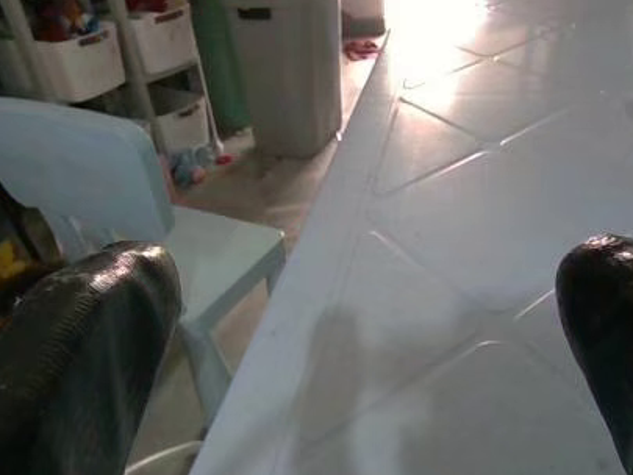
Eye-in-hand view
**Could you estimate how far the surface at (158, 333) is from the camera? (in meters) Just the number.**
0.09

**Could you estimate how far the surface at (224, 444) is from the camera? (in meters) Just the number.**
0.23

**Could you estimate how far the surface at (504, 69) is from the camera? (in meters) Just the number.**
0.52

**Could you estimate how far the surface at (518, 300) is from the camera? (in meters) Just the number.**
0.27

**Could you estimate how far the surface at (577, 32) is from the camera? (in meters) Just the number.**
0.58

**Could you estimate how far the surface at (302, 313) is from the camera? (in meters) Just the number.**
0.28

